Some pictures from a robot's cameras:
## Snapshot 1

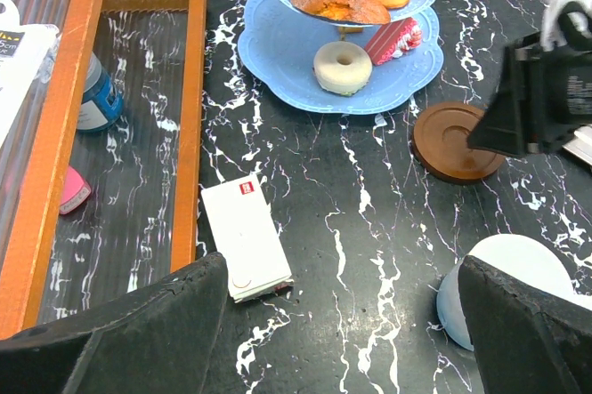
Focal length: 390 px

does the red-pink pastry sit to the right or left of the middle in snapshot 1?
Right
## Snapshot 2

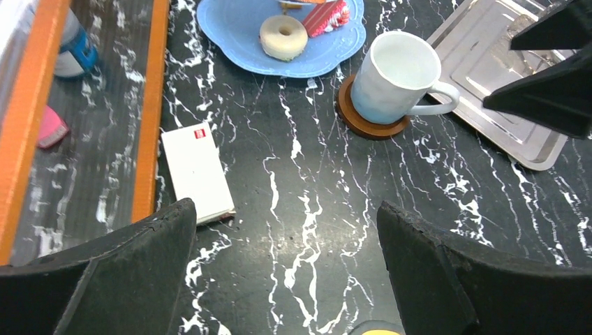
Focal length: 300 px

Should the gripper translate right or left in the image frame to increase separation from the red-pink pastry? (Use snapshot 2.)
Right
